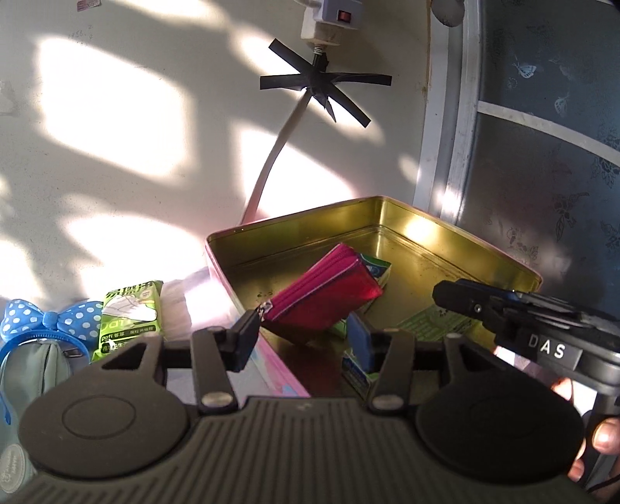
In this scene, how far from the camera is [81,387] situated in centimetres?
5.3

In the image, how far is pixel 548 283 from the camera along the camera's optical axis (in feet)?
1.23

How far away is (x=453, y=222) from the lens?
54.4 centimetres

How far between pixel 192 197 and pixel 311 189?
0.596ft

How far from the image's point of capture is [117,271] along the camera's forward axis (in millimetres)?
341

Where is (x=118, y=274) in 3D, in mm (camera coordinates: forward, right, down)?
(344, -255, 35)

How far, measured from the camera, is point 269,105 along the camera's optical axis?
0.35m

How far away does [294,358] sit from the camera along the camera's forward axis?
262 millimetres

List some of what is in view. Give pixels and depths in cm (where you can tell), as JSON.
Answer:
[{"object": "open pink biscuit tin", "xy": [295, 225], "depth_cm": 40.8}, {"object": "magenta zip pouch", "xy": [326, 296], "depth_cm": 22.7}, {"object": "grey-green pencil case", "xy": [35, 368]}, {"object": "blue polka-dot bow", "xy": [43, 320]}, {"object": "green tissue pack", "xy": [130, 310], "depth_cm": 28.1}, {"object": "taped cable", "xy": [271, 155]}]

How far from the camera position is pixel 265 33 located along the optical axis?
0.29 m

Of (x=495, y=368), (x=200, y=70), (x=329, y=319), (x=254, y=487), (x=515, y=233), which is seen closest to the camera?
(x=254, y=487)

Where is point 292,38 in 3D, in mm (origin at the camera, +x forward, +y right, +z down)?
(309, -13, -279)

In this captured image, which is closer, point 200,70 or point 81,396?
point 81,396

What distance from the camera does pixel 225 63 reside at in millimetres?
291

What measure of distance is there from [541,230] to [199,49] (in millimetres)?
584

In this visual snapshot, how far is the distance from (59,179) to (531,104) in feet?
2.29

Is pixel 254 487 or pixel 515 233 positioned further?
pixel 515 233

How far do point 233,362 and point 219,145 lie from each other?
0.999ft
